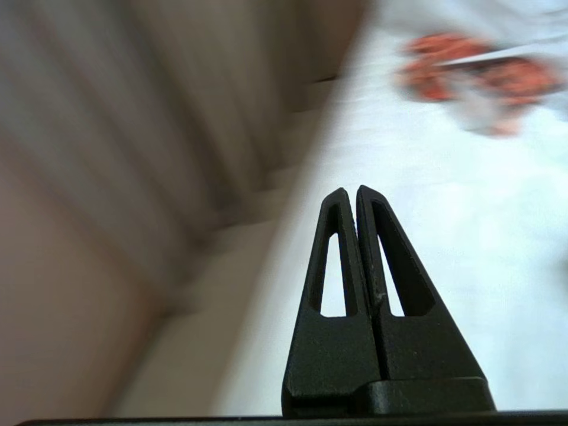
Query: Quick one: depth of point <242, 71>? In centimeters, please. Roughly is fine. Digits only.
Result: 166
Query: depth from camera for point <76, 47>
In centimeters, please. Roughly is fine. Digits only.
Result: 101
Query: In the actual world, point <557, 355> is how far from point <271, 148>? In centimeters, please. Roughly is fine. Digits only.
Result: 153
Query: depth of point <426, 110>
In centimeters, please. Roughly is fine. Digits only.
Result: 95
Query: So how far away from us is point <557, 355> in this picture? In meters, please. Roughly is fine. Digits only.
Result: 0.50
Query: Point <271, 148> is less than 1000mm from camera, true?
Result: Nope.
